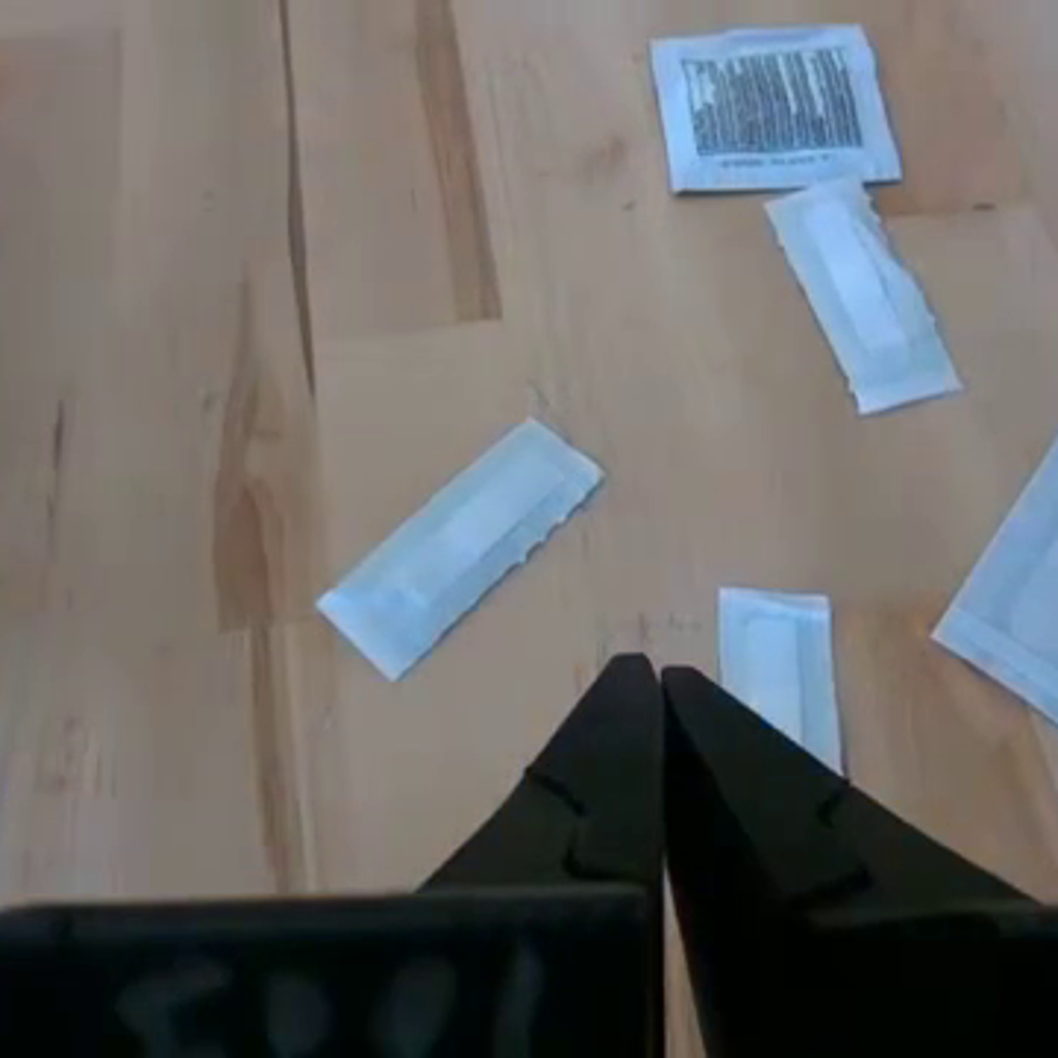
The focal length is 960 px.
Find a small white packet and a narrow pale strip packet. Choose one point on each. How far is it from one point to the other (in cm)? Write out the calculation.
Small white packet: at (418, 583), depth ≈ 19.1 cm
Narrow pale strip packet: at (771, 627), depth ≈ 18.8 cm
Offset in the image plane ≈ 7.1 cm
Depth offset = 19.1 - 18.8 = 0.3 cm
Distance = sqrt(offset in the image plane^2 + depth offset^2) = sqrt(7.1^2 + 0.3^2) = 7.1 cm
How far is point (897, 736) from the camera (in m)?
0.180
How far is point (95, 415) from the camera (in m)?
0.206
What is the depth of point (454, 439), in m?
0.204
